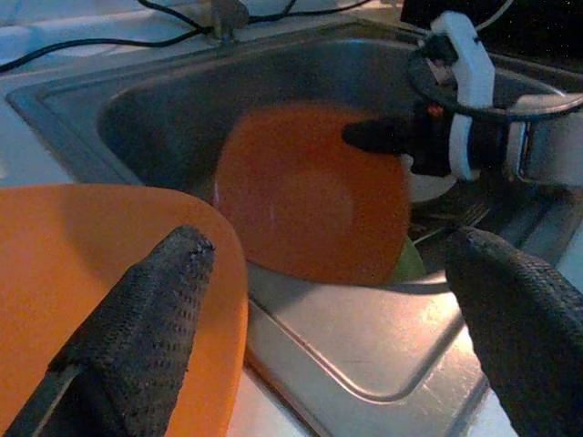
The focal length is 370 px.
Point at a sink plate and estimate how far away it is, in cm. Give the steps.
Location: (310, 190)
Edge pixels: (215, 178), (409, 206)
Size in the image = √((409 - 215)² + (206 - 178)²) = 196 px
Actual size ≈ 15.0 cm
Distance = focal length × actual size / size in the image = 370 × 15.0 / 196 = 28.3 cm
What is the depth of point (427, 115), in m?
0.285
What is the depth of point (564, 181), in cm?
24.6
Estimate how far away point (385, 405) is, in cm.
14.6
